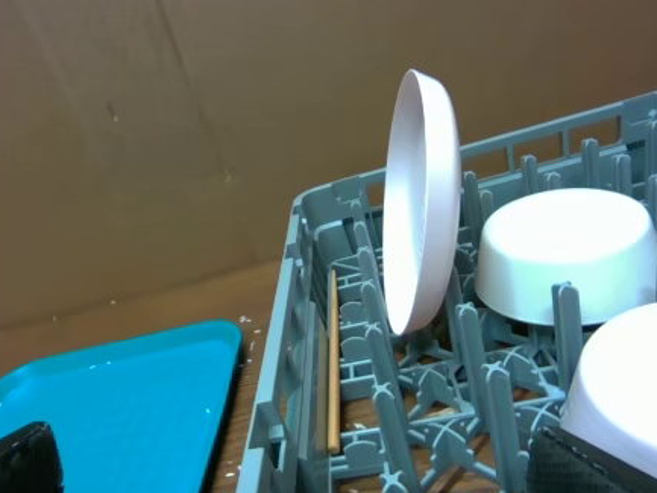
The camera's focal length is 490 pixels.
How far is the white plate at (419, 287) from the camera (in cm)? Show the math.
Real size ~ 15.3 cm
Opposite edges: (422, 75), (422, 325)
Apparent size = 325 - 75 = 250 px
Depth = focal length * real size / apparent size = 490 * 15.3 / 250 = 30.0 cm
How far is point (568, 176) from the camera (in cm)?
47.4
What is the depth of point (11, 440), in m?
0.082
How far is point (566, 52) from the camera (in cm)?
51.6
